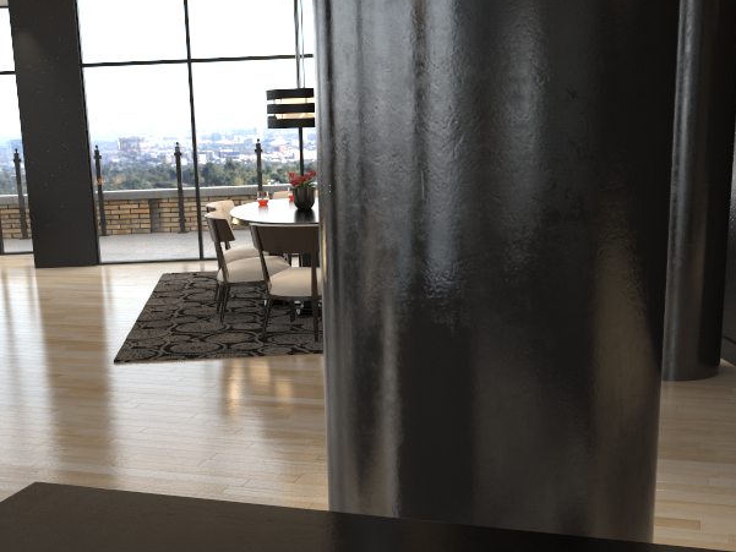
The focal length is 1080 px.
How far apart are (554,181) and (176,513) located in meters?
1.22

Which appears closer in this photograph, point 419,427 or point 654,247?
point 419,427

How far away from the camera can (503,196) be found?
2279 millimetres

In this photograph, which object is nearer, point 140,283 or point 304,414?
point 304,414

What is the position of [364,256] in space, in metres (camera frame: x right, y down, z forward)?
(-0.01, -0.04, 2.33)

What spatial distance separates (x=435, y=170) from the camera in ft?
7.40

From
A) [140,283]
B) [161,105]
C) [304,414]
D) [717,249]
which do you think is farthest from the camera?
[161,105]

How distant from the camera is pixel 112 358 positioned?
23.1 ft

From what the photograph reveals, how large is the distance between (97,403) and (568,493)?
402 centimetres

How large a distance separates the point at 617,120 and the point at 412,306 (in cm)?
58

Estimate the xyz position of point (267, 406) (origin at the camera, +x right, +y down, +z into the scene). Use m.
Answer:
(-0.54, 0.71, 5.79)

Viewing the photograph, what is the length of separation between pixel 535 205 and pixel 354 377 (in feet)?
1.75

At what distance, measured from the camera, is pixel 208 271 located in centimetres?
1059

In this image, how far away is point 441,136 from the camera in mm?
2246

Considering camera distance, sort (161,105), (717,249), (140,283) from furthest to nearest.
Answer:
(161,105), (140,283), (717,249)

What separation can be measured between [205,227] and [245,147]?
0.93 m

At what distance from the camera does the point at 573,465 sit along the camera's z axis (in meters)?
2.44

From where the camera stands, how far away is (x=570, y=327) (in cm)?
238

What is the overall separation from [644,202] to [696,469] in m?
2.55

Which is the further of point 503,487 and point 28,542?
point 503,487

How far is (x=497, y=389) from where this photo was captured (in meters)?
2.34

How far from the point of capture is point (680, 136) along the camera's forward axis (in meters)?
5.93

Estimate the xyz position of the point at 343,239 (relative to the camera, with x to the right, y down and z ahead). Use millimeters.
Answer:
(-54, -78, 2353)
